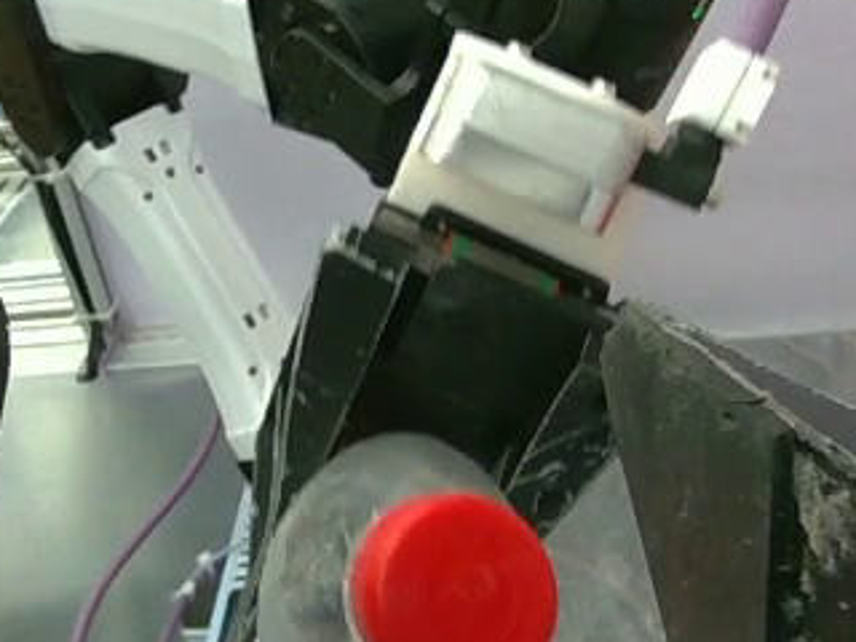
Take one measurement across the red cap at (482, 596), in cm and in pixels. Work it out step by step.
Physical size ≈ 3.2 cm
Endpoints: (351, 596), (557, 596)
Apparent size = 557 − 351 = 206 px
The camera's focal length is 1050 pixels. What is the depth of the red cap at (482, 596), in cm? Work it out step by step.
Distance = focal length × physical size ÷ apparent size = 1050 × 3.2 ÷ 206 = 16.3 cm
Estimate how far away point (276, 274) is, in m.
0.912
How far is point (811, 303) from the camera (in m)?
0.845
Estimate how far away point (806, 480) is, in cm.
9.0
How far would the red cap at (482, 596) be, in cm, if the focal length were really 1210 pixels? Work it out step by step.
Distance = focal length × physical size ÷ apparent size = 1210 × 3.2 ÷ 206 = 18.8 cm
